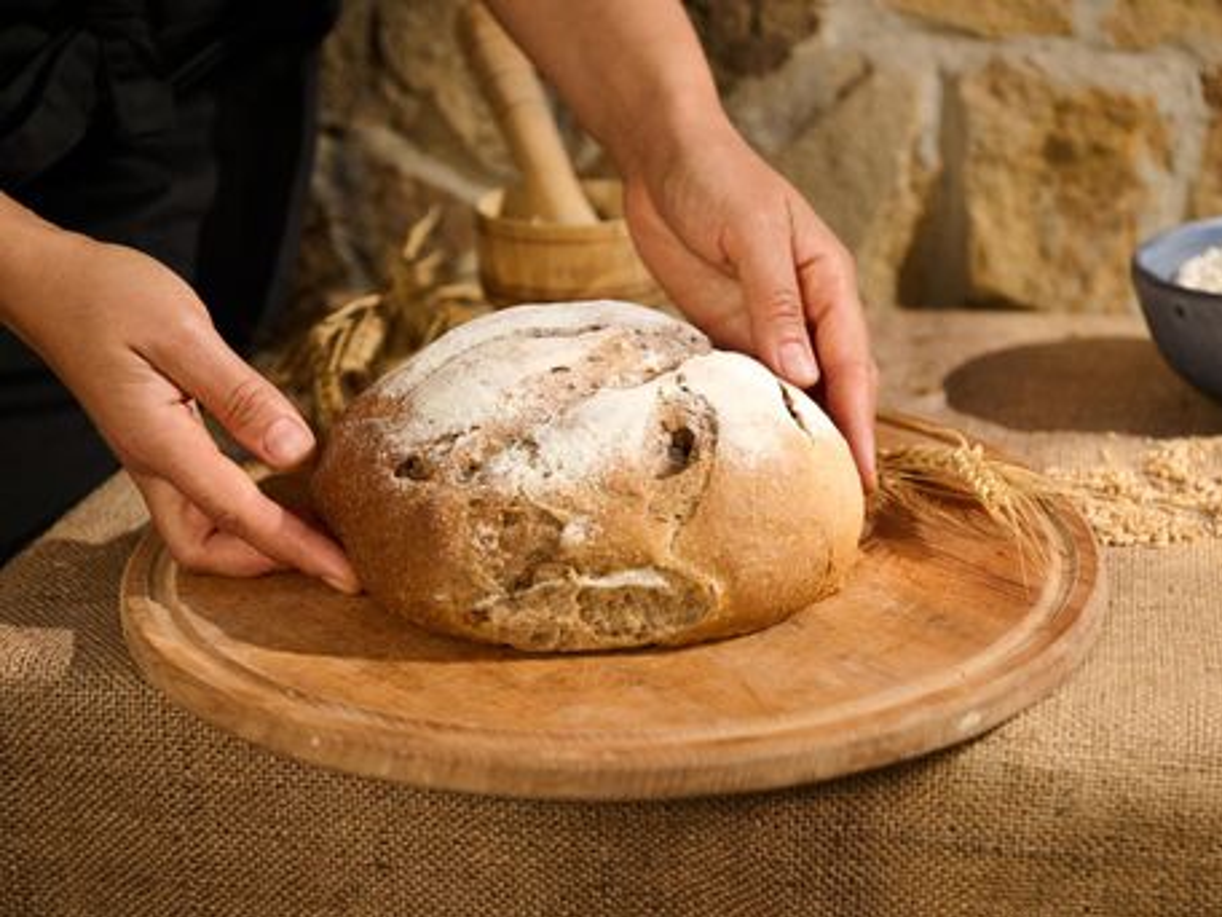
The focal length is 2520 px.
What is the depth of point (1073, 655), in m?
1.037
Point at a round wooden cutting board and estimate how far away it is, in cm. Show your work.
Pixel: (631, 703)
Endpoints: (164, 687), (1081, 655)
Span in the image = sqrt((1081 - 164)^2 + (687 - 655)^2) = 918 px
Actual span ≈ 36.9 cm
Depth = focal length * actual span / span in the image = 2520 * 36.9 / 918 = 101.3 cm
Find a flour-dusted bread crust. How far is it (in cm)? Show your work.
Pixel: (588, 486)
Endpoints: (320, 470), (861, 502)
Span in the image = sqrt((861 - 320)^2 + (502 - 470)^2) = 542 px
Actual span ≈ 22.5 cm
Depth = focal length * actual span / span in the image = 2520 * 22.5 / 542 = 104.6 cm
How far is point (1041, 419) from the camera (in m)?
1.350
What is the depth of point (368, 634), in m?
1.055
